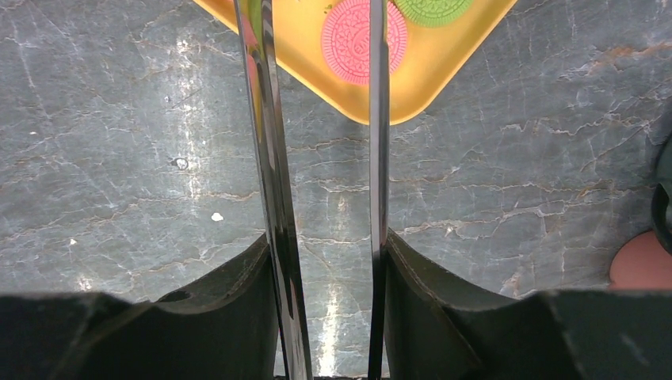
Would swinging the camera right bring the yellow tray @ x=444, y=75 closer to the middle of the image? yes
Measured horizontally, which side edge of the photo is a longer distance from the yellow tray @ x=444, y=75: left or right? left
